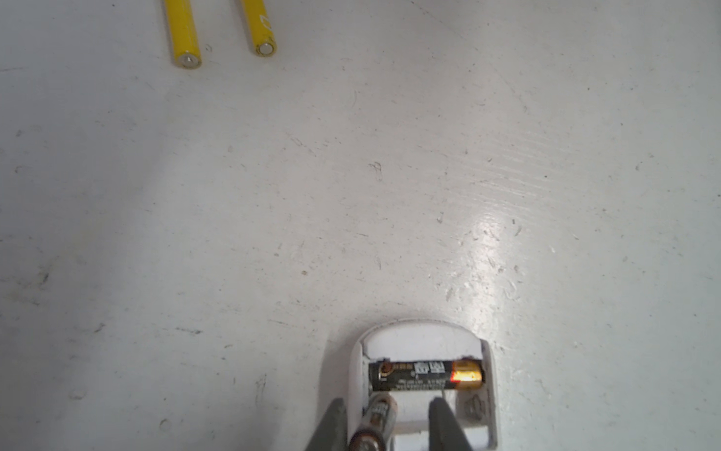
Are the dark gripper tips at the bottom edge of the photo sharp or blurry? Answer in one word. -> Blurry
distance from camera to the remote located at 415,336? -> ~0.13 metres
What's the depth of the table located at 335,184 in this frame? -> ~0.15 metres
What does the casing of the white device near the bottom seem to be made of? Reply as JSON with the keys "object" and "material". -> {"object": "white device casing", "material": "plastic"}
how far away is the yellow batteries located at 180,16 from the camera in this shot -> ~0.15 metres
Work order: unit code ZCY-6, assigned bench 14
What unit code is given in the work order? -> The unit code is ZCY-6.
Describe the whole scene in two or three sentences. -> A scuffed, pale surface fills most of the view, with two yellow batteries lying near the top left. Near the bottom is a white device with an open compartment holding a black and copper-coloured battery. The dark tips of a gripper reach in at the bottom edge, with another battery at the left one.
